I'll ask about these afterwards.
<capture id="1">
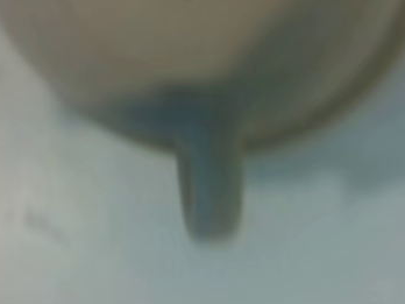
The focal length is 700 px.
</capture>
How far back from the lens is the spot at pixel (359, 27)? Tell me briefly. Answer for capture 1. 20.4 cm from the camera.
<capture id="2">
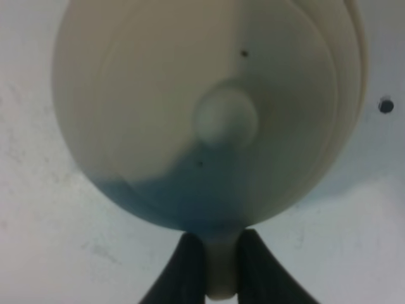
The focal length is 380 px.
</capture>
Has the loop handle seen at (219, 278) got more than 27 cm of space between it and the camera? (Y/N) N
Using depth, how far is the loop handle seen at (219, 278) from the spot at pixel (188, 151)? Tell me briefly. About 5.6 cm apart.
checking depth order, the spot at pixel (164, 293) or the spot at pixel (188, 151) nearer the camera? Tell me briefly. The spot at pixel (164, 293) is closer to the camera.
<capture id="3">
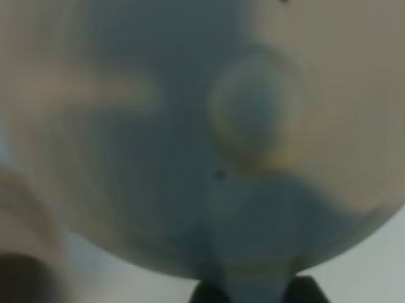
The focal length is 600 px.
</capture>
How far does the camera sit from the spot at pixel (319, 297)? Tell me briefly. About 10.5 cm from the camera.
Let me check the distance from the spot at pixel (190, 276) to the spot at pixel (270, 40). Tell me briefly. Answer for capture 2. Roughly 9.3 cm.
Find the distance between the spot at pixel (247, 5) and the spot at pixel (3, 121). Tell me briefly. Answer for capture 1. About 8.0 cm, straight-line.
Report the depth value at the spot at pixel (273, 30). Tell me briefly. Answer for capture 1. It's 20.4 cm away.
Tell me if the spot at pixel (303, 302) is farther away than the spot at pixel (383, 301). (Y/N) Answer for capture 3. N
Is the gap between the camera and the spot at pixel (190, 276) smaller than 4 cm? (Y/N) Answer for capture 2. N
